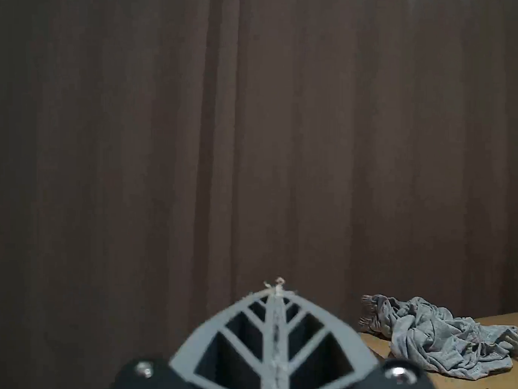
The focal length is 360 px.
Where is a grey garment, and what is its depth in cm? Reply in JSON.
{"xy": [457, 347], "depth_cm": 46.4}
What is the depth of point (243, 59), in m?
1.071
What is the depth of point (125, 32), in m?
0.980
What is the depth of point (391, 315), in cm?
55.5
